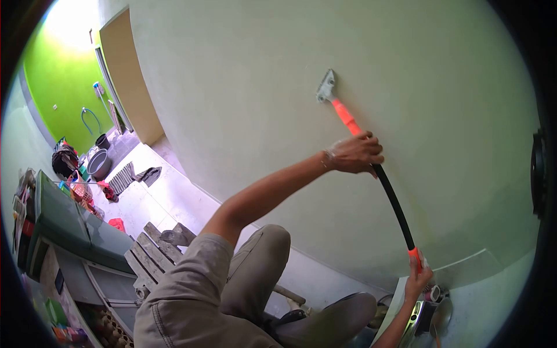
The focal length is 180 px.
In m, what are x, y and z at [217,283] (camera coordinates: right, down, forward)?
(-0.079, 0.157, 0.213)

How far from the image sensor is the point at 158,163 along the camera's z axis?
2.203m

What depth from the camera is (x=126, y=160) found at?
2198mm

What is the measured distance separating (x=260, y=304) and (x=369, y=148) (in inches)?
20.06

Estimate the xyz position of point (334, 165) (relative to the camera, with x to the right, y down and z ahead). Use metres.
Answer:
(0.144, -0.021, 0.397)

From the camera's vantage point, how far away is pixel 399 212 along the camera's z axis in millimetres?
366

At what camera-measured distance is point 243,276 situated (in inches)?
15.80

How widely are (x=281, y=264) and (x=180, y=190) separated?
6.190 feet

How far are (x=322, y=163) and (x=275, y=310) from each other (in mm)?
1681

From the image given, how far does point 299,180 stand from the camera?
0.386 m

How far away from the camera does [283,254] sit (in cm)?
45.8

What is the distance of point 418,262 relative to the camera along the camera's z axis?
0.318 meters

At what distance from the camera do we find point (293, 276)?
4.907 feet

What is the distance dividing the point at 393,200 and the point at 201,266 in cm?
44.3

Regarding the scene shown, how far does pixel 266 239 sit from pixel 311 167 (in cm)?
21.8

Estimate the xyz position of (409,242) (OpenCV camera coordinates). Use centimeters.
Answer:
(37.1, 18.4, 35.1)

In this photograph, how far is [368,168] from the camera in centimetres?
39.2

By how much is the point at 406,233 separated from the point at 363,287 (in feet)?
5.408
